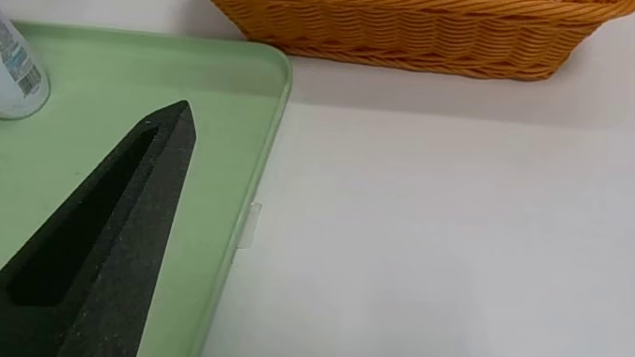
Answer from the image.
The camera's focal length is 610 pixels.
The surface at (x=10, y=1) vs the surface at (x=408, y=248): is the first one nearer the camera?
nope
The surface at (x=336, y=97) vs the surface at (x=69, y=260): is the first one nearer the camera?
nope
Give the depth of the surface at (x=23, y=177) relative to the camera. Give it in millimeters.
approx. 384 millimeters
